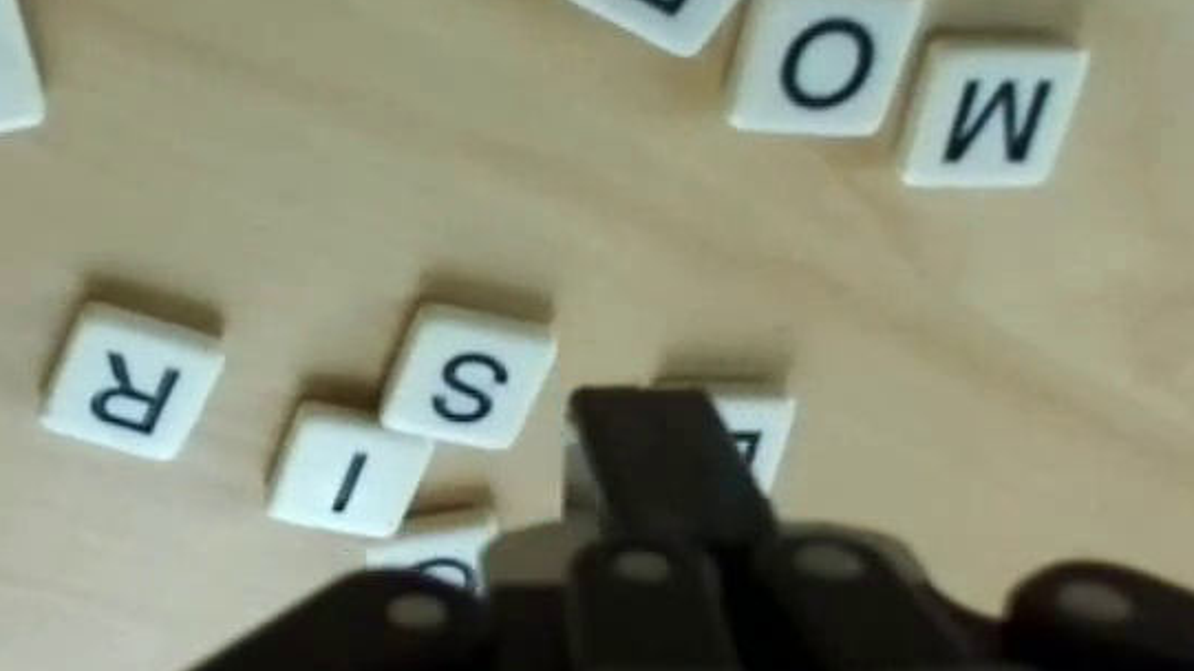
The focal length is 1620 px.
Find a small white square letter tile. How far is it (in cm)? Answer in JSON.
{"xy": [1000, 91], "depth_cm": 19.1}
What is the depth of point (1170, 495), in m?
0.24
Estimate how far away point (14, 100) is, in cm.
17.8
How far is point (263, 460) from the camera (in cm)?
21.7
